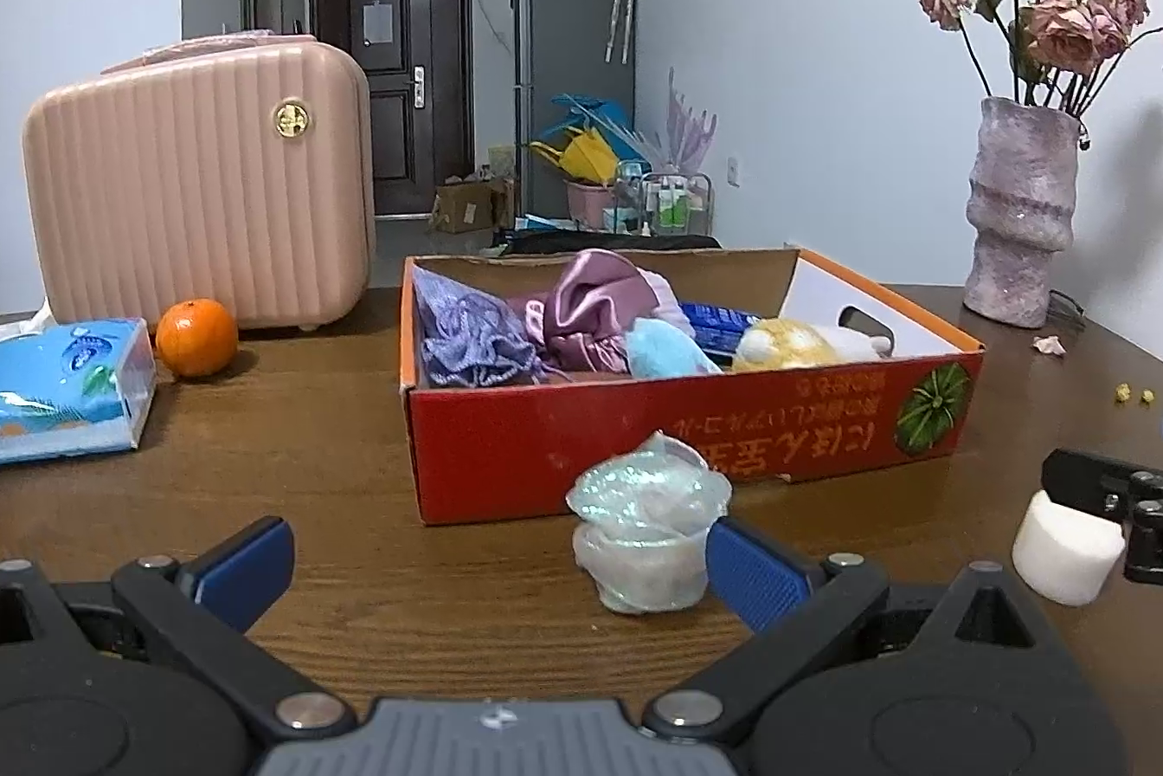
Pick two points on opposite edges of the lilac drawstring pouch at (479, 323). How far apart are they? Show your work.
Actual size ≈ 5.6 cm
Edge pixels: (422, 329), (519, 319)
Apparent size = √((519 - 422)² + (329 - 319)²) = 98 px
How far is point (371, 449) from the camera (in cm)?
35.9
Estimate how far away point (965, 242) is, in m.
0.86
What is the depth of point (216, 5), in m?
2.51
